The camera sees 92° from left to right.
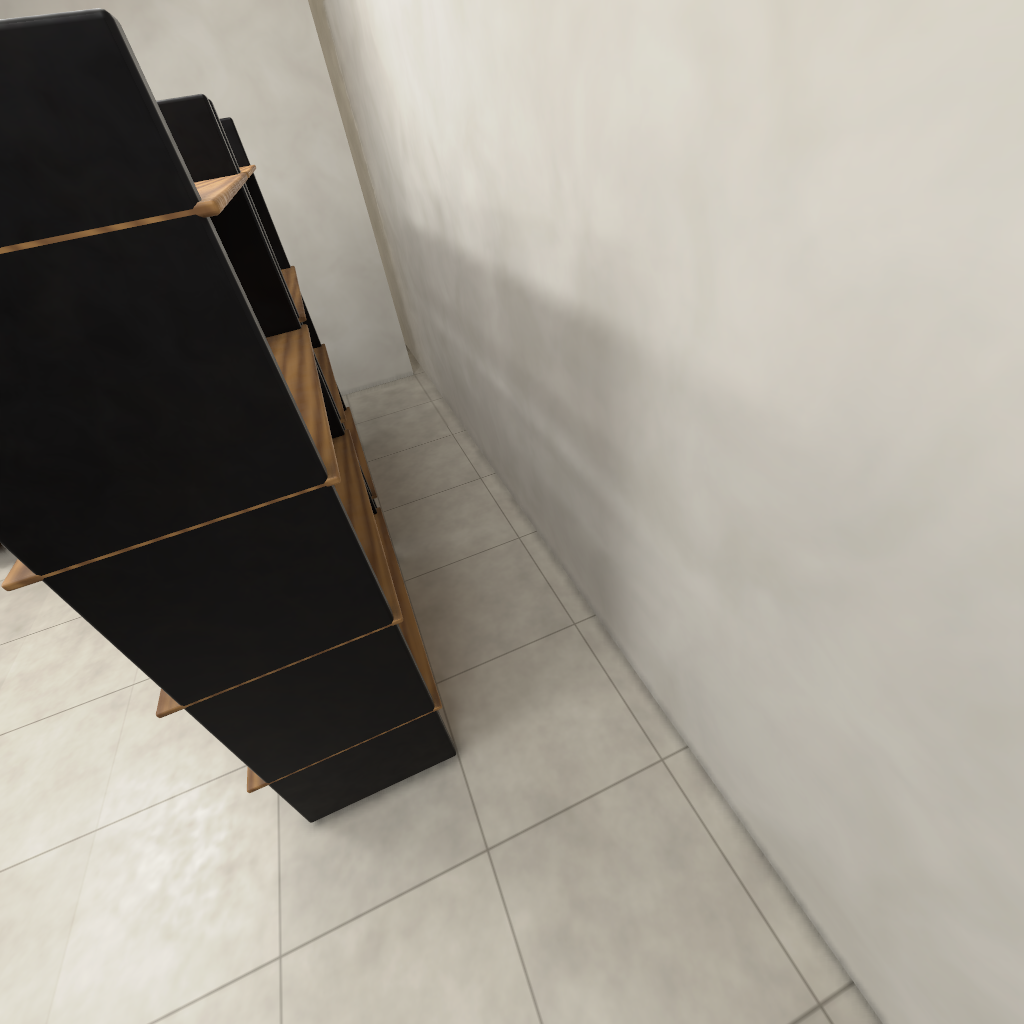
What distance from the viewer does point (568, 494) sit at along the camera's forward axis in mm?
1829

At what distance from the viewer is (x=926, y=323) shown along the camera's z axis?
0.531 m

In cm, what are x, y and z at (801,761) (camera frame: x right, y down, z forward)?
(60.7, 52.3, 102.6)

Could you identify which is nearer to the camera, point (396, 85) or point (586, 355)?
point (586, 355)

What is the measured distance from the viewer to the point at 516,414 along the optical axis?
2.105 m

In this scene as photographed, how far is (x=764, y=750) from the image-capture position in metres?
1.149

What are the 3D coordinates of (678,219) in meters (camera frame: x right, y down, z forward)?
(0.280, -0.492, 0.822)

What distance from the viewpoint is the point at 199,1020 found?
123.9cm

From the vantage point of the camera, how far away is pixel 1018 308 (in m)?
0.456

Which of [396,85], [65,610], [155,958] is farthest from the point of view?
[65,610]

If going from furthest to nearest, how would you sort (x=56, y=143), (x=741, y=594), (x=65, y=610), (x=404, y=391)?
(x=404, y=391), (x=65, y=610), (x=741, y=594), (x=56, y=143)

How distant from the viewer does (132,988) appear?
1.307m

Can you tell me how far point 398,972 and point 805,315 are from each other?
171.2 cm

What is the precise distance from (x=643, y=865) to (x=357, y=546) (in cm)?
118.6

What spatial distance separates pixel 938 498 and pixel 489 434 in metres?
2.280

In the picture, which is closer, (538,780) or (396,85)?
(538,780)

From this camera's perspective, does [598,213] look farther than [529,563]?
No

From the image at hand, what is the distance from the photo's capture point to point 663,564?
1.304 metres

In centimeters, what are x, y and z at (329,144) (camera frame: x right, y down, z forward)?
(-119.2, -240.1, 319.3)

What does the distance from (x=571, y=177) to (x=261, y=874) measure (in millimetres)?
2069

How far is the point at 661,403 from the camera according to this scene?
1054 millimetres

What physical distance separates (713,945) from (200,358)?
169.5 centimetres

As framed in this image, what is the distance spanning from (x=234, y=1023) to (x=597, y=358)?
191.0 cm
